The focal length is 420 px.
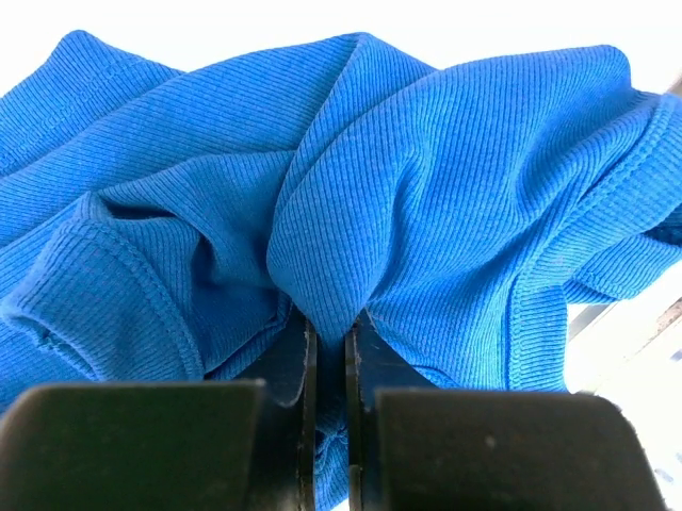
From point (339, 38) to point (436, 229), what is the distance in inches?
2.75

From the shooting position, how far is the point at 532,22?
146 millimetres

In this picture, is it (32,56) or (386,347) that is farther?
(32,56)

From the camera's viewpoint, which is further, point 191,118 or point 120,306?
point 191,118

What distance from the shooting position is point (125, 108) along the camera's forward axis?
0.125 m

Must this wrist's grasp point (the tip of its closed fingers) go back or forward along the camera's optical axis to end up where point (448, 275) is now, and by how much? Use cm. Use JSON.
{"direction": "back", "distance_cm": 2.2}

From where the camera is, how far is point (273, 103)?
130 mm

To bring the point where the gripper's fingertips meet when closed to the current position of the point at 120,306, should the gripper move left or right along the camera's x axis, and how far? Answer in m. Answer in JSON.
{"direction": "left", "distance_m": 0.056}

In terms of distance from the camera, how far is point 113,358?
108mm

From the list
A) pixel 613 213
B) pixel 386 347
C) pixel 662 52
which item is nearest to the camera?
pixel 386 347

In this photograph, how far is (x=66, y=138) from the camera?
0.132m

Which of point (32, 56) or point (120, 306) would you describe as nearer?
point (120, 306)

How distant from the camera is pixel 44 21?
130mm

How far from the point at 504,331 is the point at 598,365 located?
0.247ft

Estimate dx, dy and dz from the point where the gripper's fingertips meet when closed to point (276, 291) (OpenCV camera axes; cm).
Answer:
(-2.0, -0.9, -1.1)

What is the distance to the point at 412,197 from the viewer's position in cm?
11.8

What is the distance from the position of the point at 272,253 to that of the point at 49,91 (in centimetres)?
8.9

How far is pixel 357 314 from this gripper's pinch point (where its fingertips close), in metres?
0.039

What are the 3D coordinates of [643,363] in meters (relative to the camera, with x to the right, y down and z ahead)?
(0.135, 0.047, 0.185)

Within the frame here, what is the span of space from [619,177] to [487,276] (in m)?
0.046

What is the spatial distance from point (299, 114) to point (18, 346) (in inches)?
4.60

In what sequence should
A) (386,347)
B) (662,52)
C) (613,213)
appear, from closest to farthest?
(386,347)
(613,213)
(662,52)

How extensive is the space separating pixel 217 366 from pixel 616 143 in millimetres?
131

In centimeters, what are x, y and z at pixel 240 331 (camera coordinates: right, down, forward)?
(-3.2, 2.2, 12.8)

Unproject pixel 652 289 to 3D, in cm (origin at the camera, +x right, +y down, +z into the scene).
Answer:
(13.3, 1.3, 17.6)

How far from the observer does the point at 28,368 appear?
0.436 feet

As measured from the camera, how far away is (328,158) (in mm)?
113
